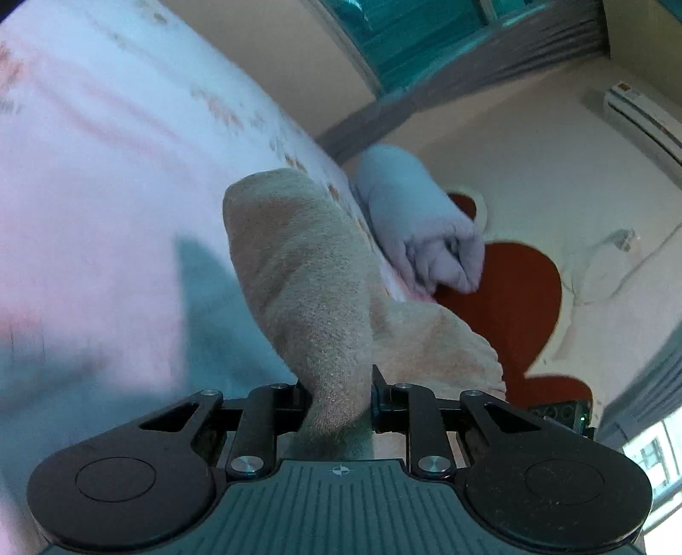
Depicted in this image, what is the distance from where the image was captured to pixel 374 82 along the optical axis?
143.1cm

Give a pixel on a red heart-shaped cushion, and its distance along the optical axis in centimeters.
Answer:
[511, 290], 115.8 centimeters

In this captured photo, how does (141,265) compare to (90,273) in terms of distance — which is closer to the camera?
(90,273)

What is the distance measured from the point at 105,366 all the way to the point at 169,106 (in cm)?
40.1

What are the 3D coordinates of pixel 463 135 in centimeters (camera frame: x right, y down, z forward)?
(72.5, -94.1, 162.3)

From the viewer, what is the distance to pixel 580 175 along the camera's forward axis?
1.114 meters

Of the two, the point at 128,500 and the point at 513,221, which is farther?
the point at 513,221

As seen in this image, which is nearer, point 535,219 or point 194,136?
point 194,136

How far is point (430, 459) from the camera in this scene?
0.064 metres

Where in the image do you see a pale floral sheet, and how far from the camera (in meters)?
(106,149), 0.224 meters

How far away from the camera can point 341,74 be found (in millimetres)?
1339

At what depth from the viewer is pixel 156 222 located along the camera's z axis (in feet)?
0.821

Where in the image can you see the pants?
(307,278)

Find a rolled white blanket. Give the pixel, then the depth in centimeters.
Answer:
(418, 222), 92.5 centimeters

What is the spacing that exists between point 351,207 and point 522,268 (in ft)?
2.407

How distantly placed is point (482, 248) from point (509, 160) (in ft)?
2.370

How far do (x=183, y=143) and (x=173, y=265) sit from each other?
213mm

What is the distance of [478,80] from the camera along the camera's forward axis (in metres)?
1.433

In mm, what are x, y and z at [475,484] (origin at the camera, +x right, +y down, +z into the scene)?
(27, 38, 52)

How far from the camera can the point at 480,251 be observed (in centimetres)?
106.6

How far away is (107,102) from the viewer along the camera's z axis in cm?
24.4
